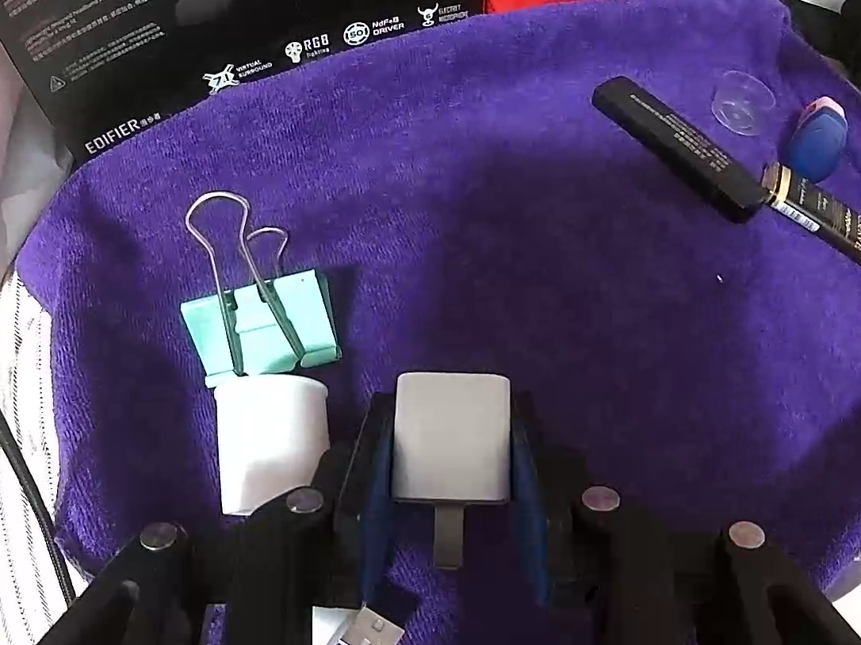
Query: When you look at this picture and think about how far things are from the camera, which would you say is nearer, the teal binder clip or the purple towel?
A: the purple towel B: the teal binder clip
Result: B
Query: How wide is the white charger block, so I know how far to open the claw?
A: 46 mm B: 25 mm C: 14 mm D: 83 mm
Result: B
Query: distance camera the white charger block
A: 31 mm B: 56 mm C: 182 mm D: 101 mm
Result: D
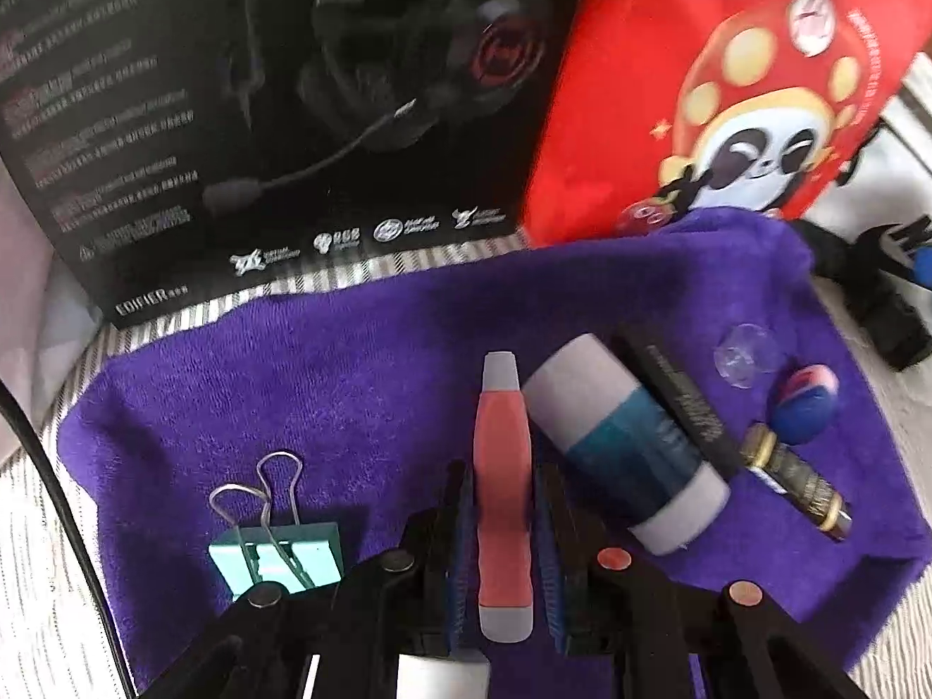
Query: How wide is the white-and-teal cylinder, so I know how far to open the claw?
A: 74 mm B: 17 mm C: 36 mm D: 8 mm
Result: C
Query: distance camera the fuzzy purple towel
A: 106 mm B: 150 mm C: 75 mm D: 53 mm
Result: B
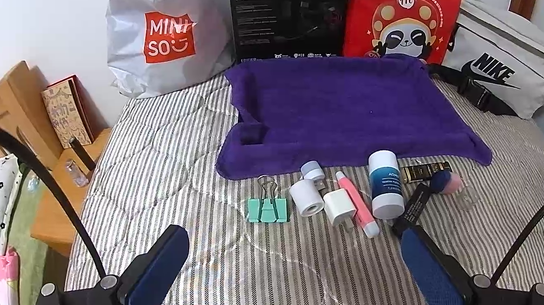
Query: distance camera the blue label
A: 519 mm B: 259 mm
Result: B
